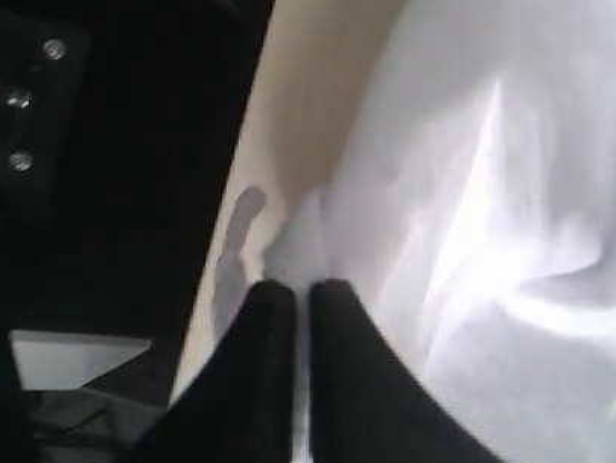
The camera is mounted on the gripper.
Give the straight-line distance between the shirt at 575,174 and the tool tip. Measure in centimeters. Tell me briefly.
Something like 22.5 cm.

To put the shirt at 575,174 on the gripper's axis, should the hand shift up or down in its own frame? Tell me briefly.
Move down.

